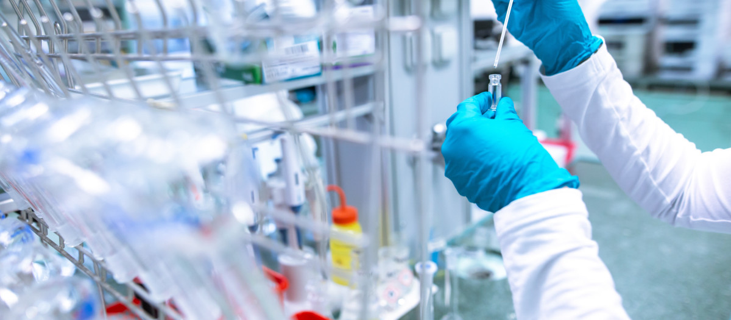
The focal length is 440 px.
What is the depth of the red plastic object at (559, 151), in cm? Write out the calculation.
Edge pixels: (541, 145), (575, 145)
Physical size ≈ 16.4 cm
Apparent size = 575 - 541 = 34 px
Depth = focal length * physical size / apparent size = 440 * 16.4 / 34 = 212.2 cm
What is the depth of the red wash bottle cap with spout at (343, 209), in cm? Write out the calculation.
Edge pixels: (335, 184), (343, 225)
Physical size ≈ 9.2 cm
Apparent size = sqrt((343 - 335)^2 + (225 - 184)^2) = 42 px
Depth = focal length * physical size / apparent size = 440 * 9.2 / 42 = 96.4 cm
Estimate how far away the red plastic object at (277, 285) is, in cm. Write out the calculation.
Edge pixels: (262, 266), (283, 304)
Physical size ≈ 7.7 cm
Apparent size = sqrt((283 - 262)^2 + (304 - 266)^2) = 43 px
Depth = focal length * physical size / apparent size = 440 * 7.7 / 43 = 78.8 cm
